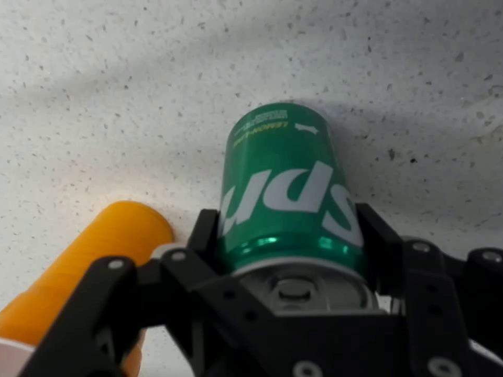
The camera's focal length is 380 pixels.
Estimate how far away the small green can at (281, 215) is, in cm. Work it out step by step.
Physical span ≈ 5.3 cm
Edges: (218, 230), (351, 200)
Span in the image = √((351 - 218)² + (230 - 200)²) = 136 px
Distance from the camera = focal length · physical span / span in the image = 380 · 5.3 / 136 = 14.8 cm
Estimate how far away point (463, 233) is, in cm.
21.0
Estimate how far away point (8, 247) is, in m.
0.328
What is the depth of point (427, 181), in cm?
19.5
